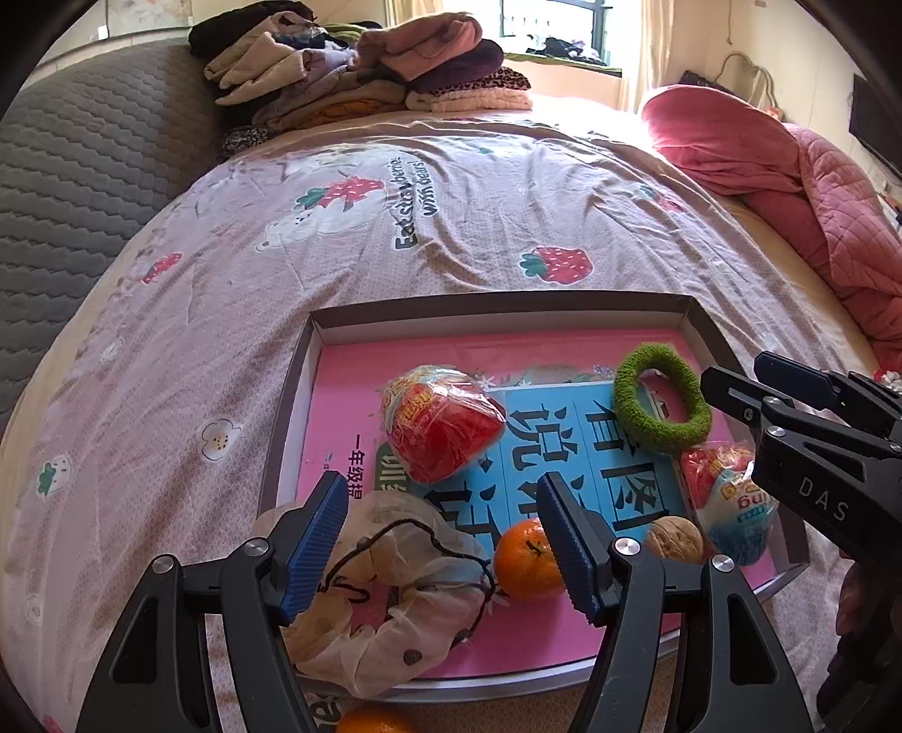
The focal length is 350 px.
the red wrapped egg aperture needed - 5 cm
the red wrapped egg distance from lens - 15 cm
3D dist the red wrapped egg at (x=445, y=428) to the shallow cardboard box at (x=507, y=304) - 12 cm
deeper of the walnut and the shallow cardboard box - the shallow cardboard box
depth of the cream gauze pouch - 13 cm
